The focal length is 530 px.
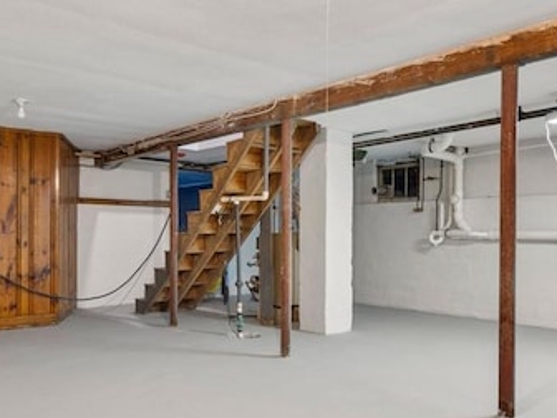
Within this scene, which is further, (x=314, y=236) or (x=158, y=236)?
(x=158, y=236)

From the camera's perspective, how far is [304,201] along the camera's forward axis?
532cm

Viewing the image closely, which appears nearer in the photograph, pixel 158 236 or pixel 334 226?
pixel 334 226

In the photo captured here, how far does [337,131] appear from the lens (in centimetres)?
525

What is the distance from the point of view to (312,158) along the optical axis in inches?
207

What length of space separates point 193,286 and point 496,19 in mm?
4774

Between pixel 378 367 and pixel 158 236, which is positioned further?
pixel 158 236

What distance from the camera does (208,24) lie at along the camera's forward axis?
9.25 feet

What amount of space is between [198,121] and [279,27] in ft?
8.18

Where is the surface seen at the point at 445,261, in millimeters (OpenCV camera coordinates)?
(2084, 666, 6691)

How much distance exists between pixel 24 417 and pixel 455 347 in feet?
11.3

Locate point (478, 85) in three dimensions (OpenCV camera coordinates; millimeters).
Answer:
(1444, -885, 3973)

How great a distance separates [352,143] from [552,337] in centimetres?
275

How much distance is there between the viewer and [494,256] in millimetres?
6160

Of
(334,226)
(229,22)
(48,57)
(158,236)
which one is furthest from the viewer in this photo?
(158,236)

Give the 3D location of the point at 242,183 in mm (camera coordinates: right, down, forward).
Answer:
(-380, -261, 5620)

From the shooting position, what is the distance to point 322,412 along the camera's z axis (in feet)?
9.17

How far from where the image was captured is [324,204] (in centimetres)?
513

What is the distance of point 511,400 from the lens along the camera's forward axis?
2.78 meters

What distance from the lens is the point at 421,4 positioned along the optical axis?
2.63 metres

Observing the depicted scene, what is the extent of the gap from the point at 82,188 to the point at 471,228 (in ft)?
16.6

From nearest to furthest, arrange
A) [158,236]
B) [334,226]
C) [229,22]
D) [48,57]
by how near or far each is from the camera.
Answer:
[229,22] → [48,57] → [334,226] → [158,236]

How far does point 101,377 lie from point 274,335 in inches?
73.8
